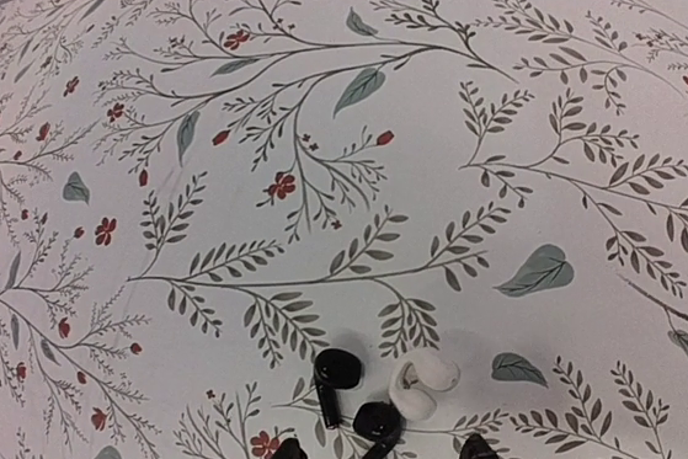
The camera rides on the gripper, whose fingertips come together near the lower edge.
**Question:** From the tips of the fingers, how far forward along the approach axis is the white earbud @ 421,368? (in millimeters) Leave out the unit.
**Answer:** 55

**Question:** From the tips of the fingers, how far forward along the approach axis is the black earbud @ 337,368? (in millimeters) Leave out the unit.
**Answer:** 54

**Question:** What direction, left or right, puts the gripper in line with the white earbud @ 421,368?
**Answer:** right

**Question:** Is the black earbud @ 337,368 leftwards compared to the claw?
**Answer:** Yes

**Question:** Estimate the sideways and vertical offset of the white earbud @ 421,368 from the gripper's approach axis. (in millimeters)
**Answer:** right: 16, down: 21

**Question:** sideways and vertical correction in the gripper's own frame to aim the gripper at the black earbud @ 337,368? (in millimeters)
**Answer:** left: 15, down: 20

